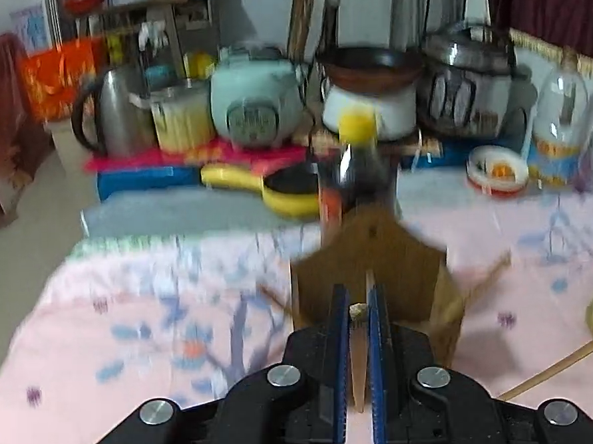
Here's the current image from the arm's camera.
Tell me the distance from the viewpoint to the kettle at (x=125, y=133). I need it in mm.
873 millimetres
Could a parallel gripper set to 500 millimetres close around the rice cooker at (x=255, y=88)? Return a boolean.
True
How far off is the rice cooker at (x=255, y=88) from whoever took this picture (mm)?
839 millimetres
